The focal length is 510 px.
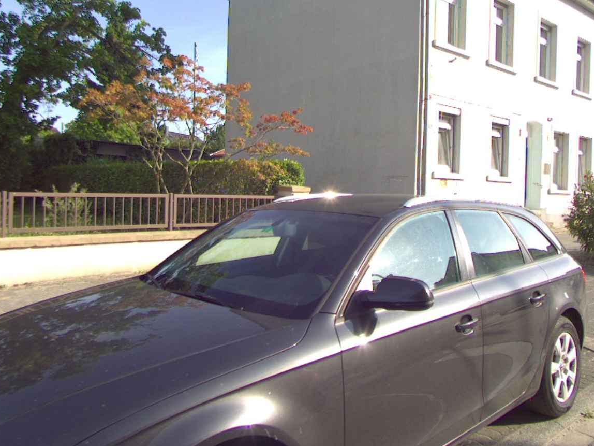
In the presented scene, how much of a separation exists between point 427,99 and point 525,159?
5199 millimetres

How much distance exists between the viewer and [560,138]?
17.6 m

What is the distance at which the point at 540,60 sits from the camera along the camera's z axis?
1568 centimetres

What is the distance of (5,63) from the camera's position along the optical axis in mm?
16520

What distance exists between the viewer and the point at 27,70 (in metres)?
15.9

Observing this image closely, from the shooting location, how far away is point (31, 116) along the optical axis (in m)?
17.7

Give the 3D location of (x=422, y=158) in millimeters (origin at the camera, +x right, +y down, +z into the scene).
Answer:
(2897, -1435, 11939)

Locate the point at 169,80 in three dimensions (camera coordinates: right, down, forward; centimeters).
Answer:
(-224, -241, 881)

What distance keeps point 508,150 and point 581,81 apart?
20.6 feet

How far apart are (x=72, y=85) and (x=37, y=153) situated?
7.58 m

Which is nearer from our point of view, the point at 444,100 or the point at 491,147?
the point at 444,100

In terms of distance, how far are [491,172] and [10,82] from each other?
603 inches

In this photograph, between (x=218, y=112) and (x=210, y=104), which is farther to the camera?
(x=210, y=104)

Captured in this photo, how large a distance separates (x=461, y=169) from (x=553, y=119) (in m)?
5.43

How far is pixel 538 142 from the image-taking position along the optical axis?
53.3 feet

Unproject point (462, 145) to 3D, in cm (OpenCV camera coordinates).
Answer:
(418, -191, 1310)

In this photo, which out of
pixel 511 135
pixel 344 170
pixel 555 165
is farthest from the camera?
pixel 555 165

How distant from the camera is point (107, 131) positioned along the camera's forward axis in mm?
28641

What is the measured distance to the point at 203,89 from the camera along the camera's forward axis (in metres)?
8.57

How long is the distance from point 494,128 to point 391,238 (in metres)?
11.8

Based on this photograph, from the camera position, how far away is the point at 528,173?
15.6 m

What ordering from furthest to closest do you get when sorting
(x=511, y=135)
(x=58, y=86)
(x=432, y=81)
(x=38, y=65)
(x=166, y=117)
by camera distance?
1. (x=58, y=86)
2. (x=38, y=65)
3. (x=511, y=135)
4. (x=432, y=81)
5. (x=166, y=117)

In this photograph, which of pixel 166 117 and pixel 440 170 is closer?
pixel 166 117
